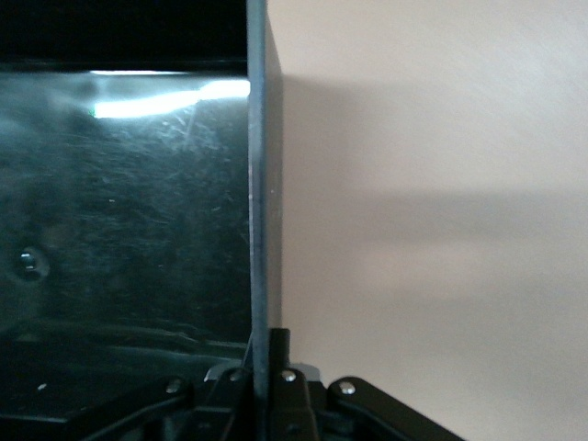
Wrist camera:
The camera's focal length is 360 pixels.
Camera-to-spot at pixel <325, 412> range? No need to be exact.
11 centimetres.

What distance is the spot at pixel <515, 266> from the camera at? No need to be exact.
22 centimetres.

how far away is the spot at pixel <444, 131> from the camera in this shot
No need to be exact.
20 centimetres.

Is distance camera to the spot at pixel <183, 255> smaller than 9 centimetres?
No.

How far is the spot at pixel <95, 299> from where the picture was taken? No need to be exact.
23 centimetres.

